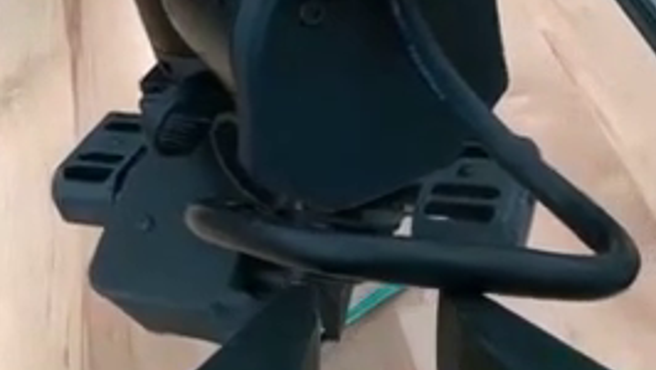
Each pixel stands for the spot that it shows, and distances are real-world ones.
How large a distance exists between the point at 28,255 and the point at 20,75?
0.133 metres

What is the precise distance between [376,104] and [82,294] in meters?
0.245

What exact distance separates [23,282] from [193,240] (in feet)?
0.599

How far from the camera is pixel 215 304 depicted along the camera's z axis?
22.2 centimetres

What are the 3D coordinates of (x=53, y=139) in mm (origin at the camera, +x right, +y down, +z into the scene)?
(-152, -25, 436)

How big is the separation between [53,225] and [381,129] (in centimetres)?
26.8

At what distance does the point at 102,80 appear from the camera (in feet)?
1.526

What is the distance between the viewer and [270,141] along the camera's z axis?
169mm

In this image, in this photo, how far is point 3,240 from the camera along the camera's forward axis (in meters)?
0.394

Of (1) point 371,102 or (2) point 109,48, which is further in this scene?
(2) point 109,48

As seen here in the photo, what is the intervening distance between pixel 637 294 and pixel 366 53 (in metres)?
0.256

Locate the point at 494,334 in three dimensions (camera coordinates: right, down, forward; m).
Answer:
(0.018, 0.016, 0.089)

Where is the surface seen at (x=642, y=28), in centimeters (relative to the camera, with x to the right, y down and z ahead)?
(19.0, -9.5, 48.7)

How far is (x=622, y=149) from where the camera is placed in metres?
0.427

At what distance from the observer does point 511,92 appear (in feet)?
1.490

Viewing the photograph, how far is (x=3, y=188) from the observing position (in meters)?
0.415

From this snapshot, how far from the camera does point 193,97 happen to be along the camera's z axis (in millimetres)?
244

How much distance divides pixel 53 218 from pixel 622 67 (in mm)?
328

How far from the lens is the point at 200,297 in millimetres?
224
